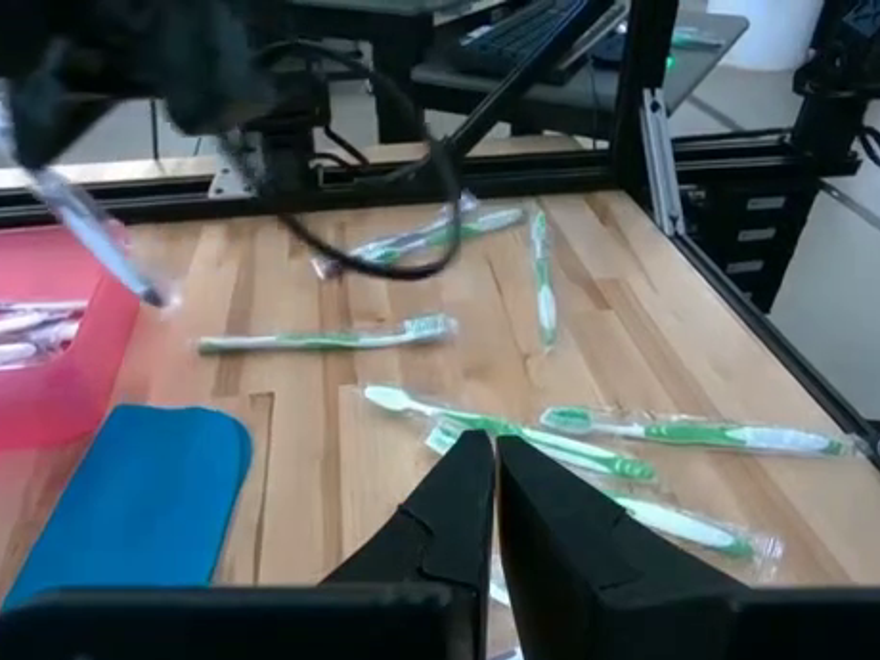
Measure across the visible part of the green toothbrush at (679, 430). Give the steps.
Actual size ~ 18.8 cm
Edge pixels: (542, 418), (852, 447)
Size in the image = sqrt((852 - 542)**2 + (447 - 418)**2) = 311 px
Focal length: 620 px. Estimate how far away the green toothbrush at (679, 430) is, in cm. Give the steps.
Depth = focal length * actual size / size in the image = 620 * 18.8 / 311 = 37.5 cm
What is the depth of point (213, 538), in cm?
33.2
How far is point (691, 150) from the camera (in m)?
0.721
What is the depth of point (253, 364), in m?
0.450
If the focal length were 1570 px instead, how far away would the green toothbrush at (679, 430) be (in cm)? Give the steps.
Depth = focal length * actual size / size in the image = 1570 * 18.8 / 311 = 94.9 cm
